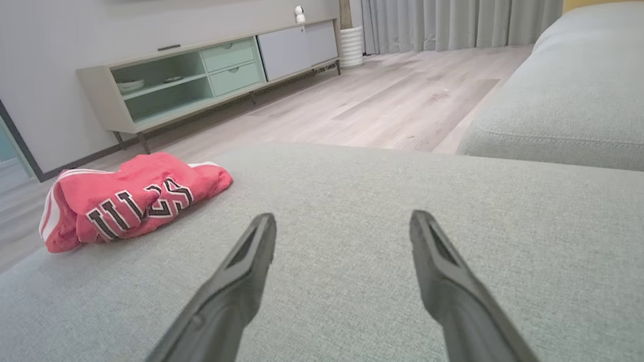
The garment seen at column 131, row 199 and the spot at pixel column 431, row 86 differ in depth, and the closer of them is the garment seen at column 131, row 199.
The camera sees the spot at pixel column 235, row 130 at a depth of 211.8cm.
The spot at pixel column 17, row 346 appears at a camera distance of 28.1cm.
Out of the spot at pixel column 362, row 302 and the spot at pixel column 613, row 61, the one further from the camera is the spot at pixel column 613, row 61.
